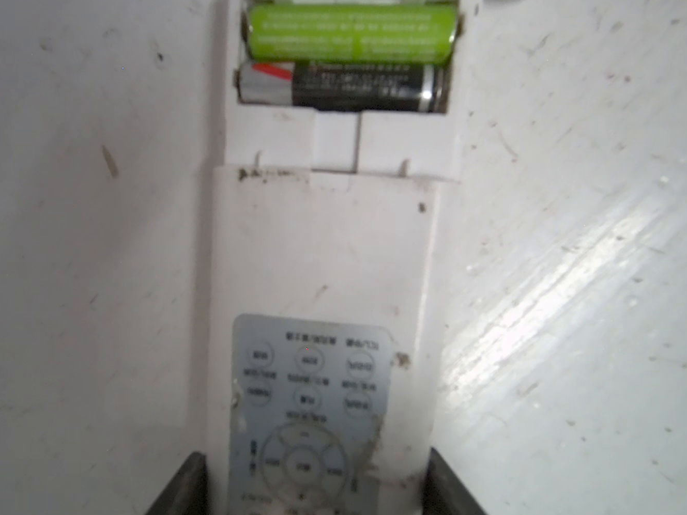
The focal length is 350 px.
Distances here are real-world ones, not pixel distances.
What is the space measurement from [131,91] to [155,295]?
0.047 metres

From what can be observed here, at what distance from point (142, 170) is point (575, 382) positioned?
0.381 feet

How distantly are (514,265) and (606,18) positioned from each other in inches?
1.99

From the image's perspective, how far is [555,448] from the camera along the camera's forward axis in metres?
0.091

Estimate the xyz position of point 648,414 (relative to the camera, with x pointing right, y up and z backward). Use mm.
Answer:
(72, -35, -90)

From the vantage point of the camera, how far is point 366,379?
0.070 meters

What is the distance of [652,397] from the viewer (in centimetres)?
9.0

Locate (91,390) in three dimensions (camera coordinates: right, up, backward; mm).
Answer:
(-70, -35, -90)

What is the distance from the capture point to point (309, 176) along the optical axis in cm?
6.9

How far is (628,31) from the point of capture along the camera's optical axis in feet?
0.260

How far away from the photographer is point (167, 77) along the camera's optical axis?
8.1 cm

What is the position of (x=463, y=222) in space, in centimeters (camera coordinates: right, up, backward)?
(2.7, 0.7, -8.4)

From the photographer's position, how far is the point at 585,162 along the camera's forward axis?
8.2 cm

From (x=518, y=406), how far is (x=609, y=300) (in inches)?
1.22

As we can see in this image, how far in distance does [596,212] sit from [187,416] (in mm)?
111

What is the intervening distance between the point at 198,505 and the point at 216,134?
0.256ft

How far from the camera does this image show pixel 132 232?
0.279 ft

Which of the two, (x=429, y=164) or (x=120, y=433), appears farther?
(x=120, y=433)

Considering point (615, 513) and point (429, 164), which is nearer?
point (429, 164)

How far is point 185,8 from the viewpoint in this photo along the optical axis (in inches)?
3.11

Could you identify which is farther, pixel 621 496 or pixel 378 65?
pixel 621 496
